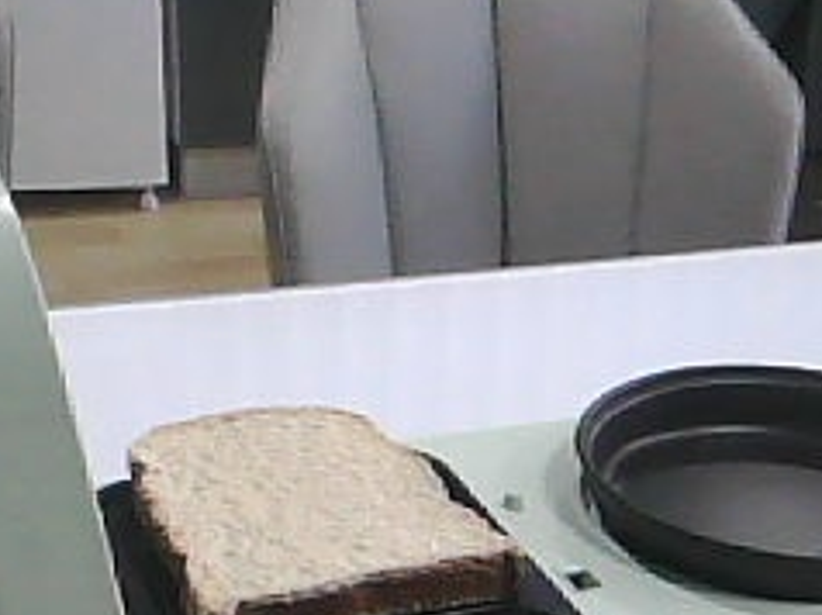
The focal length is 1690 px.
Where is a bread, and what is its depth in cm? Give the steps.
Location: (291, 519)
Edges: (159, 546), (444, 489)
Apparent span = √((444 - 159)² + (546 - 489)²) = 291 px
True span ≈ 10.0 cm
Depth = focal length × true span / apparent span = 1690 × 10.0 / 291 = 58.1 cm
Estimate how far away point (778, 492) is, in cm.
65.6
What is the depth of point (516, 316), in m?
0.959
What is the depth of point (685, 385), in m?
0.688
